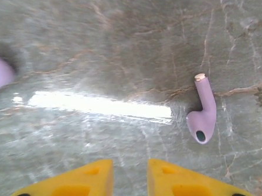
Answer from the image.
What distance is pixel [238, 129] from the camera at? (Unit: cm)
12.1 cm.
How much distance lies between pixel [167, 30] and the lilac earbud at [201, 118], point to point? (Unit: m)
0.045 m.
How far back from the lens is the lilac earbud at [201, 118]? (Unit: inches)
4.4 in.
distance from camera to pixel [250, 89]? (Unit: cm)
11.1 cm.
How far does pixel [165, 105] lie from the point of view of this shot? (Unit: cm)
11.9 cm.
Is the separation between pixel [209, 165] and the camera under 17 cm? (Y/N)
Y.
